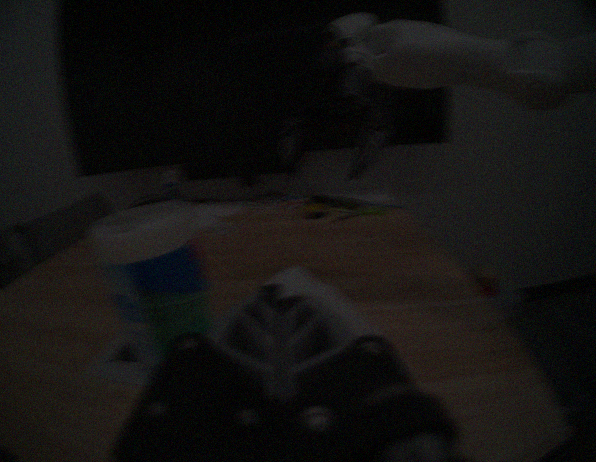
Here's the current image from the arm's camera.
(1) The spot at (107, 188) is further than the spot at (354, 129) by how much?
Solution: Depth difference is 0.851 meters.
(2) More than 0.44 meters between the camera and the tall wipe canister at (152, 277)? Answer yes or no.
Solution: No
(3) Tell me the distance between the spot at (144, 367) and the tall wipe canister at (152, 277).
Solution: ~0.129 meters
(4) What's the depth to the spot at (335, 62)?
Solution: About 0.292 meters.
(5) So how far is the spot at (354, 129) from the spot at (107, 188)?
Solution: My estimate is 1.376 meters.
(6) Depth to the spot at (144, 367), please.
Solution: Somewhere near 0.270 meters.
